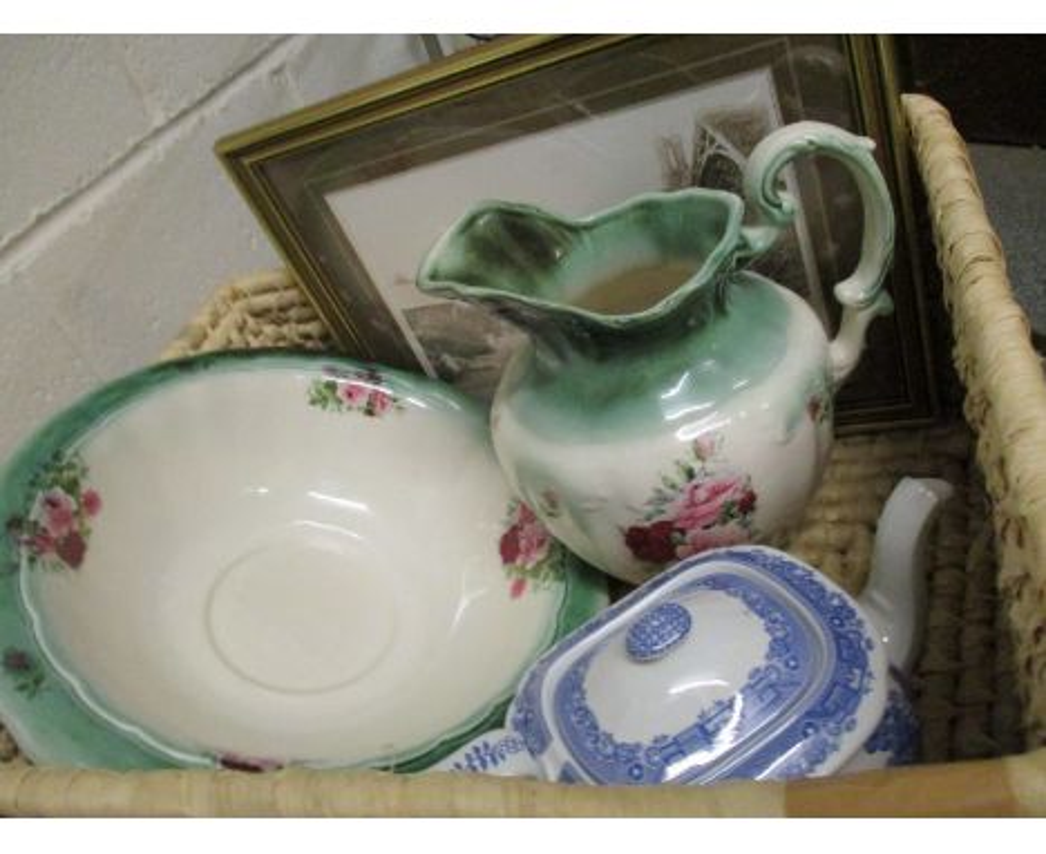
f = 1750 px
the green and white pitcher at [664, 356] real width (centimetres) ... 24
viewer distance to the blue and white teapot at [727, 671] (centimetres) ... 79
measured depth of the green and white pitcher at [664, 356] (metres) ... 0.84
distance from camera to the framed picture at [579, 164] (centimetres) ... 93
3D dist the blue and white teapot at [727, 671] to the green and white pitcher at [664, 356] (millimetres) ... 154
